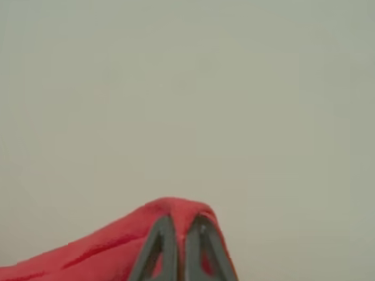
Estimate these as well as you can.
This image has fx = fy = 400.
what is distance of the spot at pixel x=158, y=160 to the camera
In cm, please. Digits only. 28.0
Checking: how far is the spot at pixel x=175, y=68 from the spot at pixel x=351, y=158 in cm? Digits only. 12.8
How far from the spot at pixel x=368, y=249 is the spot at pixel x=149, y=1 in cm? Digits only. 21.7
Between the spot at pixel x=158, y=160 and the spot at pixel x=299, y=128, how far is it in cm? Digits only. 9.8
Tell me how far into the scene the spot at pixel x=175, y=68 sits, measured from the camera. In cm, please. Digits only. 27.4
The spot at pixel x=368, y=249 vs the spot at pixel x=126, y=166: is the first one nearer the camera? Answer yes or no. yes
